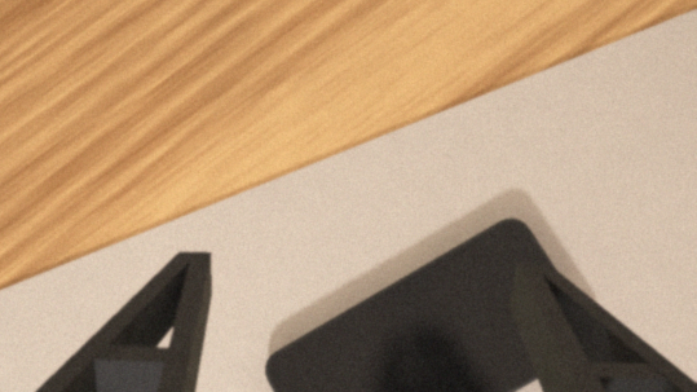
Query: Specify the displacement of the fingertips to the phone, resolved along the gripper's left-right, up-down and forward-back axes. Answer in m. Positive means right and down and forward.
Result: 0.052, 0.175, 0.235
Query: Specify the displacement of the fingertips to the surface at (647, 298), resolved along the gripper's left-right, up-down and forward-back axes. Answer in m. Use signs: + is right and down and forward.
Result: 0.155, 0.158, 0.238
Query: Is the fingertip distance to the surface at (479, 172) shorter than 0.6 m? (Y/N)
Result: Y.
